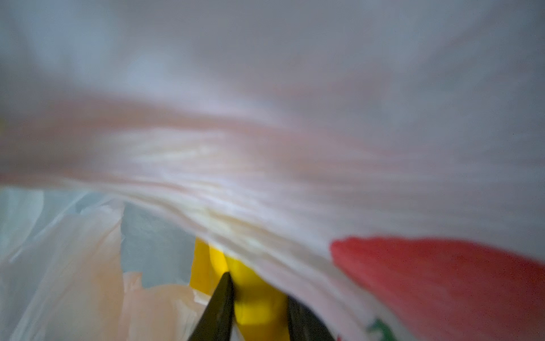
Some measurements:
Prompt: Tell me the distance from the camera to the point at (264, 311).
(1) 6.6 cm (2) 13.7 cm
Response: (1)

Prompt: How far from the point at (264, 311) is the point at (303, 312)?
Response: 1.4 cm.

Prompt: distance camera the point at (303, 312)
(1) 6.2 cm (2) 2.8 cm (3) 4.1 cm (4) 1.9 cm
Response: (1)

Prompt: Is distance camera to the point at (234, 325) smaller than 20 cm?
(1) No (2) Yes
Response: (2)

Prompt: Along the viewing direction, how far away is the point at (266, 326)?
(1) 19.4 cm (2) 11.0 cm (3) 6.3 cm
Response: (3)

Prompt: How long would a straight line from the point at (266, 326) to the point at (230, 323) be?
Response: 1.2 cm.

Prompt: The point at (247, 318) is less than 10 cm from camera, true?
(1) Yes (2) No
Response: (1)

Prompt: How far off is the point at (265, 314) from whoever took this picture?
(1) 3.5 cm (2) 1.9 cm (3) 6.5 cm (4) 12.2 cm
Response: (3)

